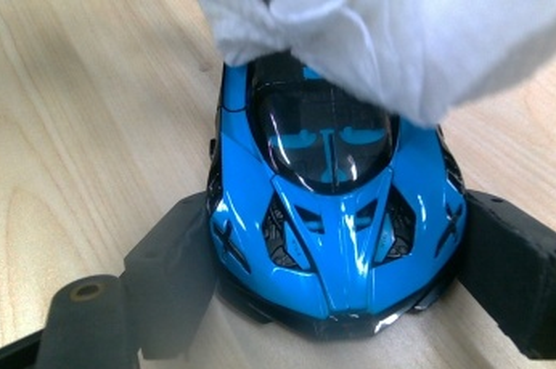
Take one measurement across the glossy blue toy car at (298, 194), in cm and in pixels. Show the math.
Physical size: about 5.8 cm
Edges: (209, 179), (463, 223)
Size in the image = sqrt((463 - 209)^2 + (223 - 179)^2) = 258 px
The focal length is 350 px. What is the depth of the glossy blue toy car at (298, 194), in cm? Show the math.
Distance from the camera = focal length * physical size / size in the image = 350 * 5.8 / 258 = 7.9 cm
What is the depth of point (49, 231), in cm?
11.1
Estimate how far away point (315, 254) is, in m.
0.084
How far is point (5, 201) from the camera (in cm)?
11.7
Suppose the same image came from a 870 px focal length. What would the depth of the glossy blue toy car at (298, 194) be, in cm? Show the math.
Distance from the camera = focal length * physical size / size in the image = 870 * 5.8 / 258 = 19.6 cm
